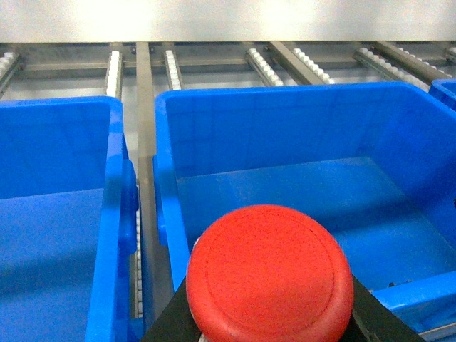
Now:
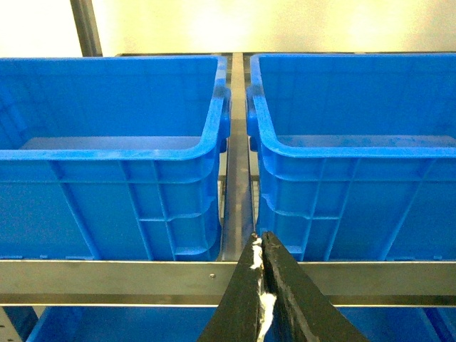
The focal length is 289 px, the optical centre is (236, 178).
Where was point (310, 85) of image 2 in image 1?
[231, 122]
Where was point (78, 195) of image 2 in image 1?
out of view
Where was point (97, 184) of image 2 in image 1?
out of view
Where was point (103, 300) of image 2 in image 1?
out of view
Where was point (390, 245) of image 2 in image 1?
out of view
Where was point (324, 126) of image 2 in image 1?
[250, 160]
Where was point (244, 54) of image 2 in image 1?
[149, 44]
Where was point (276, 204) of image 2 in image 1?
out of view
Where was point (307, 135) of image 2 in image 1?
[232, 171]
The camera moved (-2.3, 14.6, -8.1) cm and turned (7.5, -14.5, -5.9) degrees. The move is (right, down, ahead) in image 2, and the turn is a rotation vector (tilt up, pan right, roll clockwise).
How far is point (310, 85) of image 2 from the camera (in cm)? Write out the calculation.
Match in image 1: (231, 122)
Lens distortion: small
Corrected for the turn = (231, 122) rotated by (-7.5, 14.5, 5.9) degrees = (309, 163)
Shift in y = 163 - 85 = 78 px
Pixels from centre = 163 - 178 = -15 px
Depth = (focal length × move down - pixels from centre × move ahead) / shift = (289 × 14.6 - (-15) × (-8.1)) / 78 = (4219.4 - 121.5) / 78 = 4097.9 / 78 = 52.5 cm
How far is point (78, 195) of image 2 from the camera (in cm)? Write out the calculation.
Match in image 1: out of view, so can't triangulate
Depth ≈ 27.1 cm
